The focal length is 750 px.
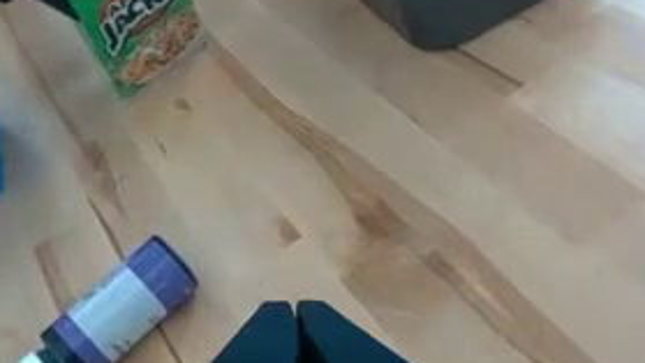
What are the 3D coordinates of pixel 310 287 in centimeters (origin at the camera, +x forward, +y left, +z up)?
(36.3, 0.7, -5.2)

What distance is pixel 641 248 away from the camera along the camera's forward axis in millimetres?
333

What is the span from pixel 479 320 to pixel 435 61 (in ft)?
0.584

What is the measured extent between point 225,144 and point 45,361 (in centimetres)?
17.2

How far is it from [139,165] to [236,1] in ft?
0.537

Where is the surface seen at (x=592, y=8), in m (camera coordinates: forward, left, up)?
(0.445, -0.151, 0.097)

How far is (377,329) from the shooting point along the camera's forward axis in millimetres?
339

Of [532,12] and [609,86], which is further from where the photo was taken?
[532,12]

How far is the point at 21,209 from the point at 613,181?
0.343 metres

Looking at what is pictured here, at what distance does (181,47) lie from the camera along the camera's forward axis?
52.2cm

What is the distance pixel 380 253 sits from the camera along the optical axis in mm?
366

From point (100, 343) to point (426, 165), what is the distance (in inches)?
7.38

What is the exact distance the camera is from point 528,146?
387 mm

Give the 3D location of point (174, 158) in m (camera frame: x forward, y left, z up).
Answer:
(0.457, 0.092, 0.014)

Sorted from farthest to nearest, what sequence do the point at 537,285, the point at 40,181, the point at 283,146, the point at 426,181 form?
the point at 40,181 → the point at 283,146 → the point at 426,181 → the point at 537,285

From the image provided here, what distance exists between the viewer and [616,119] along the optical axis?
38.5 cm

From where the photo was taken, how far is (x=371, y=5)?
0.499 metres

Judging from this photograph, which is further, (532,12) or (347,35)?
(347,35)

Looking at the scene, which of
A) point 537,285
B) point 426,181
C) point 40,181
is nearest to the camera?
point 537,285

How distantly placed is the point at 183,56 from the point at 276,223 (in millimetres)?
185

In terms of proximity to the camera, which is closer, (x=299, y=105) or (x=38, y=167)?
(x=299, y=105)

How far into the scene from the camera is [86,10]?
1.503 feet

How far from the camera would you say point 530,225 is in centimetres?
35.6
